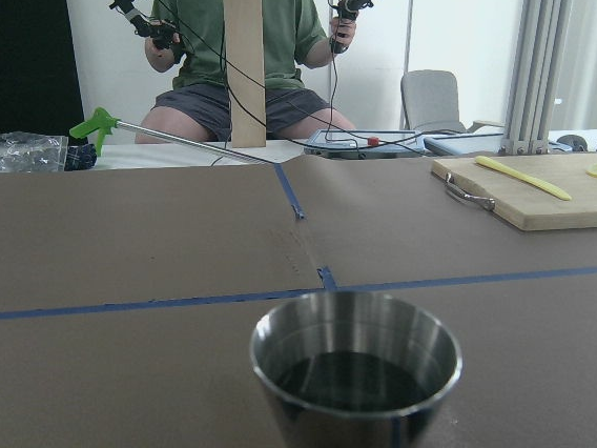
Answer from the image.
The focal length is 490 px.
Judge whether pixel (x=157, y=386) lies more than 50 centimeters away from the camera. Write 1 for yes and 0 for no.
0
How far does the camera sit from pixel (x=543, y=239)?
46.8 centimeters
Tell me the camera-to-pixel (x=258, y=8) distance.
122.5 centimeters
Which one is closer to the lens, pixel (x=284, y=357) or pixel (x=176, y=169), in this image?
Pixel (x=284, y=357)
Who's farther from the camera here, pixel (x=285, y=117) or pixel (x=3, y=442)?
Pixel (x=285, y=117)
